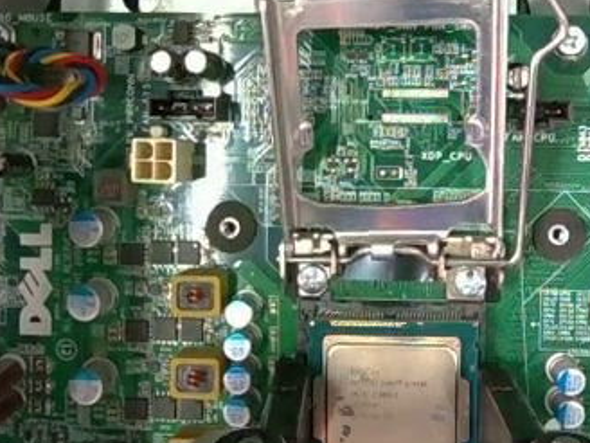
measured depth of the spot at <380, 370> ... 15.8 centimeters.
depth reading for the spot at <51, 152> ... 17.4 centimeters.
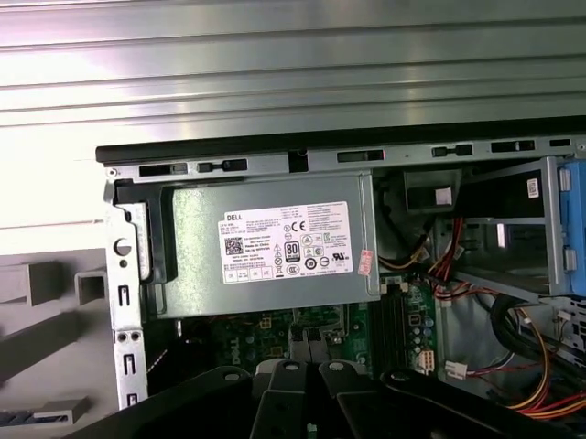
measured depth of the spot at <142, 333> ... 19.9 centimeters.
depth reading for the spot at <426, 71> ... 37.9 centimeters.
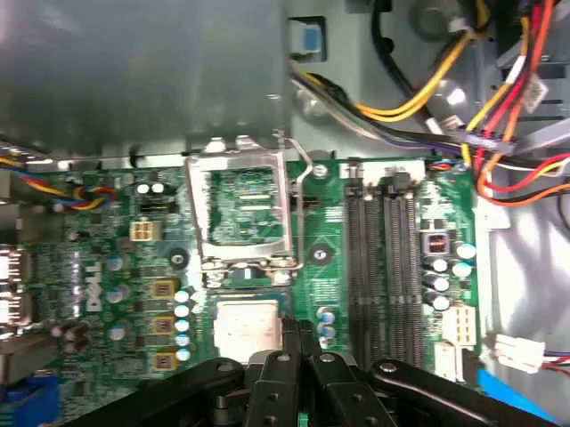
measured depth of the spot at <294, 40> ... 19.8 centimeters.
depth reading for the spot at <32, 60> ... 8.9 centimeters.
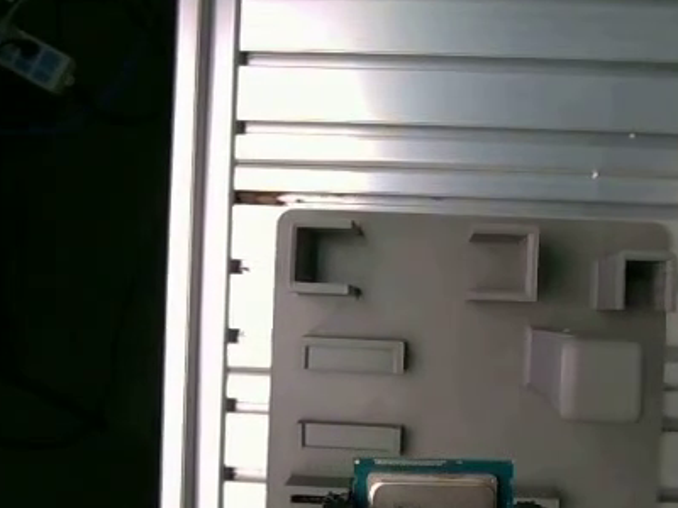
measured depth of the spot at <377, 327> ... 37.4 centimeters.
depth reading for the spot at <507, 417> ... 36.0 centimeters.
